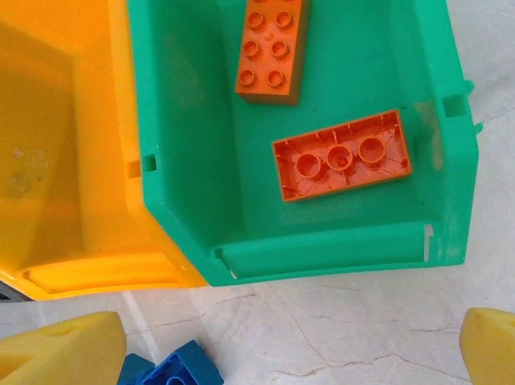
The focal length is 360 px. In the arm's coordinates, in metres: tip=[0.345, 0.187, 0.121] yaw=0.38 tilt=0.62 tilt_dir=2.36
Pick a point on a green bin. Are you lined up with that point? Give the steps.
Green bin: at (436, 111)
Going straight down, the gripper lands at: (344, 276)
Error right in the image ≈ 0.042 m
Error up in the image ≈ 0.064 m
Image right, in the arm's axes = (cos(yaw), sin(yaw)) = (cos(0.38), sin(0.38)) = (0.929, 0.371)
Image up, in the arm's axes = (-sin(yaw), cos(yaw)) = (-0.371, 0.929)
Move = error right · image right + error up · image up = 0.042 · (0.929, 0.371) + 0.064 · (-0.371, 0.929) = (0.015, 0.075) m
Goal = tip + move = (0.345, 0.187) + (0.015, 0.075) = (0.360, 0.262) m
Distance to move = √(0.015² + 0.075²) = 0.076 m
Lined up (within 0.02 m)? 0.076 ≥ 0.02, so no
